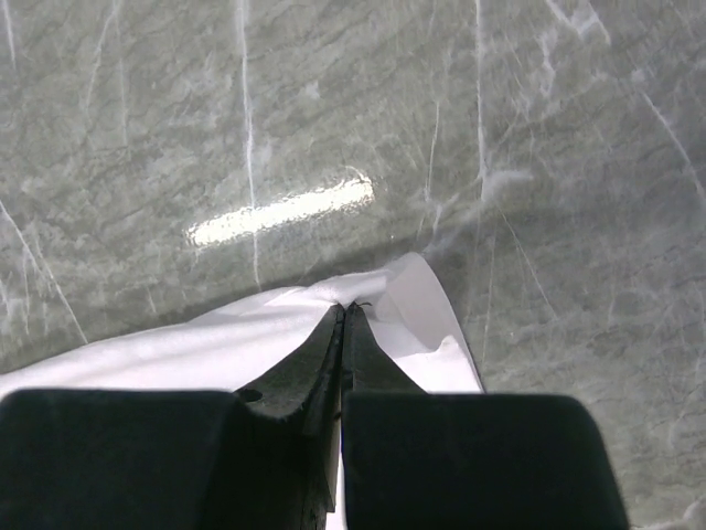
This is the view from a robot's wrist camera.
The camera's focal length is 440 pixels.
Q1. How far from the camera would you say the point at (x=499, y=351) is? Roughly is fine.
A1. approximately 0.21m

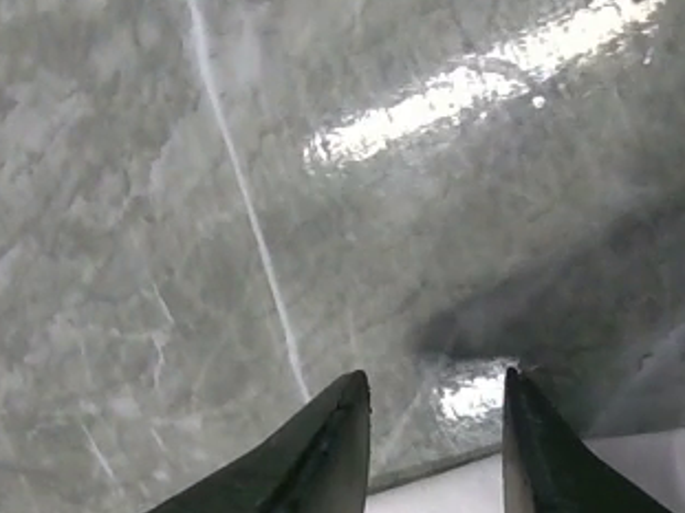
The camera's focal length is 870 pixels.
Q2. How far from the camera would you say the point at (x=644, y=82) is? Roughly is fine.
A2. approximately 0.12m

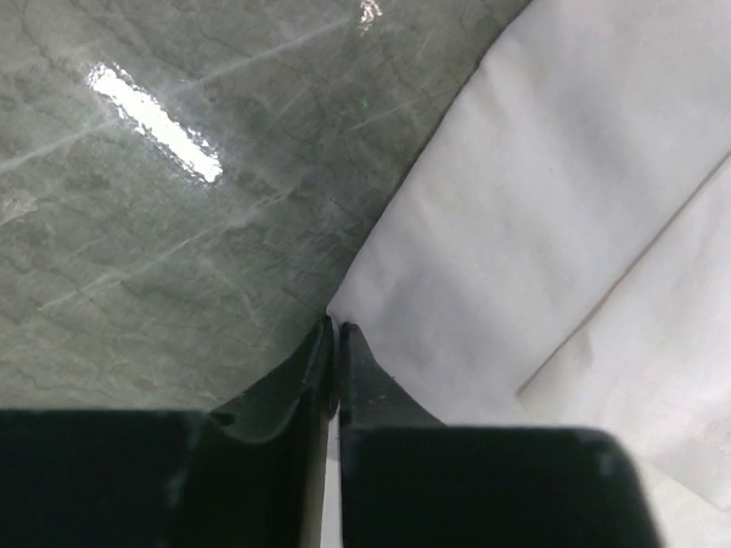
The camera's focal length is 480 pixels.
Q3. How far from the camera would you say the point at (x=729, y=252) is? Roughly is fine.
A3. approximately 0.16m

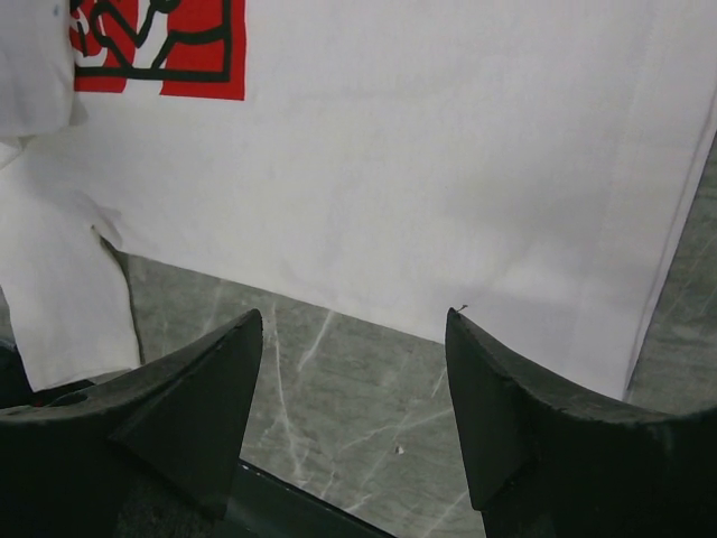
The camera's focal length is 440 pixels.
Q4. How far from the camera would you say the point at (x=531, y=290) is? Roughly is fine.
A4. approximately 0.21m

